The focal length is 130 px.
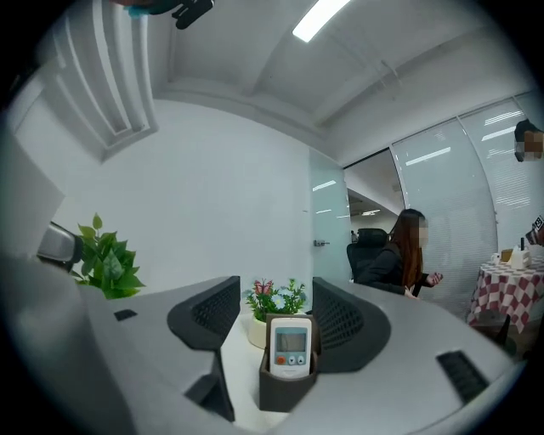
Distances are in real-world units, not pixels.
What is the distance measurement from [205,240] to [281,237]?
0.749m

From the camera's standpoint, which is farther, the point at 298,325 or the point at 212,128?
the point at 212,128

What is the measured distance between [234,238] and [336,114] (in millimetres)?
2830

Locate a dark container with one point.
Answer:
(287, 388)

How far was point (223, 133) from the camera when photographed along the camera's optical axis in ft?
3.987

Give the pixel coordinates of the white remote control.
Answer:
(291,347)

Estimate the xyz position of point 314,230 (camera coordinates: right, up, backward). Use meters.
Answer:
(0.504, -0.174, -1.574)

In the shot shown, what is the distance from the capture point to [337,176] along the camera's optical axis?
197.0cm

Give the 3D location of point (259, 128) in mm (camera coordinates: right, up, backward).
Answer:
(-192, 1120, -1445)

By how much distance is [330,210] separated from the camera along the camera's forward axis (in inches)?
68.87

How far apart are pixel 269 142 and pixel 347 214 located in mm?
1584

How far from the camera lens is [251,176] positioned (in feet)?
4.251

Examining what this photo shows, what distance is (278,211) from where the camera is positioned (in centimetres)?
138.3

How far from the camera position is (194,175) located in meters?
1.030

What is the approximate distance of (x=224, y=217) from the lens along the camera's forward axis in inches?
43.95

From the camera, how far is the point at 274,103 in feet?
5.855

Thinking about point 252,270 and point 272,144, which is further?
point 272,144

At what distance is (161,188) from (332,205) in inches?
80.01

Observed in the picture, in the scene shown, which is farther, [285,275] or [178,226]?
[285,275]
